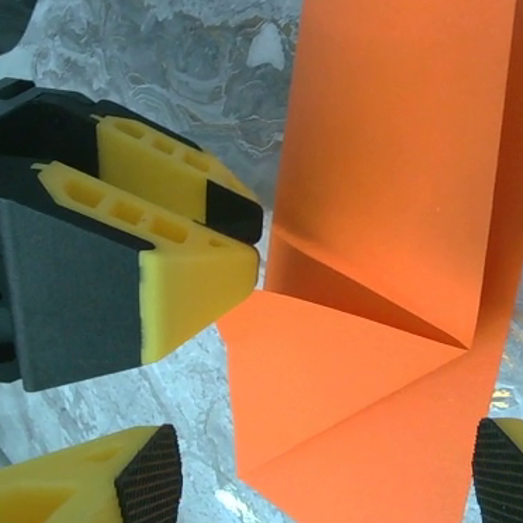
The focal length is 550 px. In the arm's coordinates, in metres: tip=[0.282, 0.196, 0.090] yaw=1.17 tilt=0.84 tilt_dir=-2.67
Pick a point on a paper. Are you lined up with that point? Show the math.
Paper: pixel (411, 170)
Where the gripper would land if lowered straight down: (509, 376)
Gap right in the image ≈ -0.020 m
Gap up in the image ≈ 0.058 m
Image right, in the arm's axes = (cos(yaw), sin(yaw)) = (cos(1.17), sin(1.17)) = (0.390, 0.921)
Image up, in the arm's axes = (-sin(yaw), cos(yaw)) = (-0.921, 0.390)
Move = gap right × image right + gap up × image up = -0.020 × (0.390, 0.921) + 0.058 × (-0.921, 0.390) = (-0.061, 0.004) m
New position = tip + move = (0.282, 0.196) + (-0.061, 0.004) = (0.221, 0.200) m
Distance to move = √((-0.061)² + 0.004²) = 0.061 m
Lined up (within 0.02 m)? 0.061 ≥ 0.02, so no
